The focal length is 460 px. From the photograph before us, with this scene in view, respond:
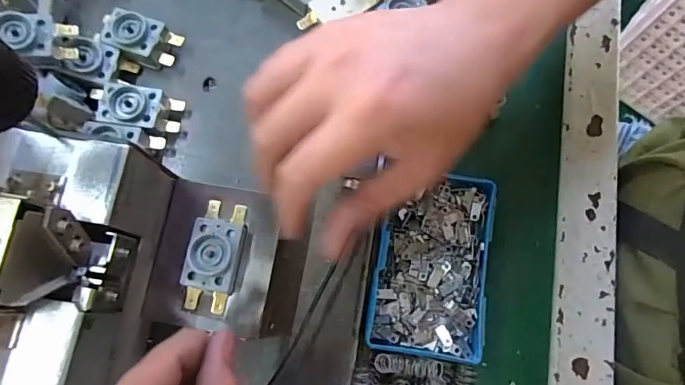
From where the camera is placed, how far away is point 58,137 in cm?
21.8

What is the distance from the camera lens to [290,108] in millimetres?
195

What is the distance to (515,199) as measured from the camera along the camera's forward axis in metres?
0.329

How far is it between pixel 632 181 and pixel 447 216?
6.45 inches

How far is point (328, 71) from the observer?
0.189 metres

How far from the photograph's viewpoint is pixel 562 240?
1.034 ft

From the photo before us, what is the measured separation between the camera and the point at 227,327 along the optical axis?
0.821ft

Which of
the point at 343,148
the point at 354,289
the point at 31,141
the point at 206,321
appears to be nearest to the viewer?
the point at 343,148

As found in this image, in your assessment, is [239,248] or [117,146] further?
[239,248]

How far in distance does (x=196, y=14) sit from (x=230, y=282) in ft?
0.639

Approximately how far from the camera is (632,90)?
105.0cm

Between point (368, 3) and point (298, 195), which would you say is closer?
point (298, 195)

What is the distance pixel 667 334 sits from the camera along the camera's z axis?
294mm

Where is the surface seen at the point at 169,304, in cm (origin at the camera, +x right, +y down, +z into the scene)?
(-9.5, 6.1, 25.4)

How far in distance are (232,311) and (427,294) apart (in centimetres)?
12.4

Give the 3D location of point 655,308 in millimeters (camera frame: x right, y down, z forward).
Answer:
(203, 75, 299)

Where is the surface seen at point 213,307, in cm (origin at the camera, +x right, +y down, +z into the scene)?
(-7.1, 6.3, 25.5)

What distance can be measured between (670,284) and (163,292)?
316 millimetres

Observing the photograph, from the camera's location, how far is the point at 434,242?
0.306m

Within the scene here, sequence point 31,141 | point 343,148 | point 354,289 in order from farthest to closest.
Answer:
point 354,289
point 31,141
point 343,148

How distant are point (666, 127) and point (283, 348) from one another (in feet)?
1.304

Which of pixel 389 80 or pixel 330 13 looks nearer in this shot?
pixel 389 80

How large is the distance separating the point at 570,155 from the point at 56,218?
0.315 m
